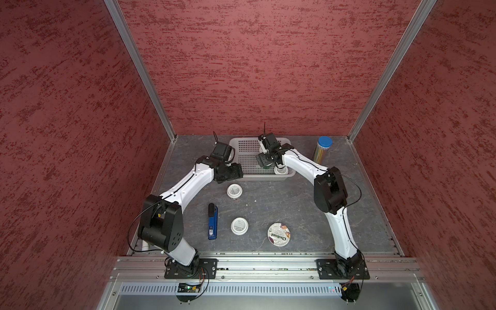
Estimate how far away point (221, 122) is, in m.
1.187
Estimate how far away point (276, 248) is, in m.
0.806
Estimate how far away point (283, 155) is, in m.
0.715
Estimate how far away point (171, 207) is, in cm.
44.7
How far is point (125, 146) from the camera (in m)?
0.815
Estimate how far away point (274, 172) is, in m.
0.970
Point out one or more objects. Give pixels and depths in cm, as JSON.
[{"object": "wide Chobani yogurt tub", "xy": [279, 234], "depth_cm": 79.1}, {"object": "blue black stapler", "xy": [212, 209], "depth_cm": 86.5}, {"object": "yogurt cup", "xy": [239, 226], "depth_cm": 80.4}]
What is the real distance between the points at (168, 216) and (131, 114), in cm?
64.0
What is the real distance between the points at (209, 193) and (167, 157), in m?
0.412
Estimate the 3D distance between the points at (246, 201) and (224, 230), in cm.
17.2
